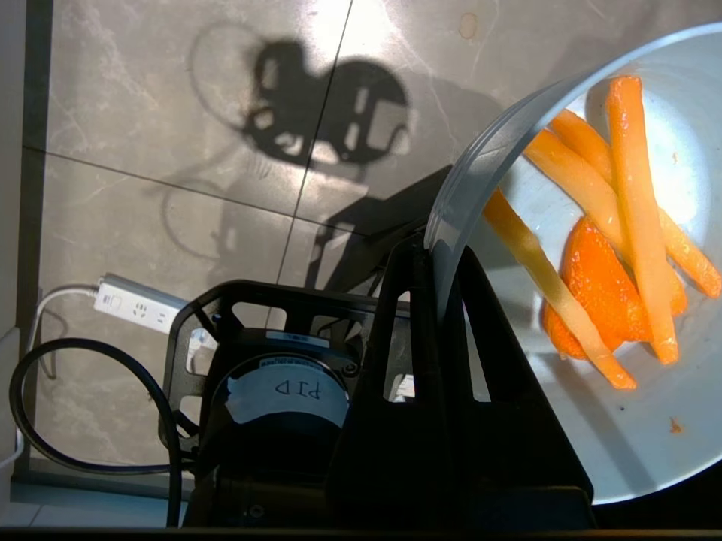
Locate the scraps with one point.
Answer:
[607,225]

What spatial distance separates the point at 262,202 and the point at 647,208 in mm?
729

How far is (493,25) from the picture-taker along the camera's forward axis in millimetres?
716

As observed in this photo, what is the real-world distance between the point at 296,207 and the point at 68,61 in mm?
369

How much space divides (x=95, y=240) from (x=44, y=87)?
231mm

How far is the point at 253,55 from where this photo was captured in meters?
0.711

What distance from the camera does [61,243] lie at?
2.643 ft

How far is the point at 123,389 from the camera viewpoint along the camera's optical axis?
93.8cm

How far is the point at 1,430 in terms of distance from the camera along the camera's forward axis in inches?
30.67

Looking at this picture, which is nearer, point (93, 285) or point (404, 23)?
point (404, 23)

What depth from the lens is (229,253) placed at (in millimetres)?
836

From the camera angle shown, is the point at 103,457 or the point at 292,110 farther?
the point at 103,457

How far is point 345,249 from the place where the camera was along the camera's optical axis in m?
0.850

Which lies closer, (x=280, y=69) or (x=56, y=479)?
(x=280, y=69)

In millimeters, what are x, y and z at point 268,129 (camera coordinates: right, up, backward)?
(-139, 214, -756)

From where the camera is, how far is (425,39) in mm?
718

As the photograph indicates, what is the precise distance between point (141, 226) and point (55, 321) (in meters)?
0.241

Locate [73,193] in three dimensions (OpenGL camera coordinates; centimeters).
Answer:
(-43.8, 11.8, -77.4)
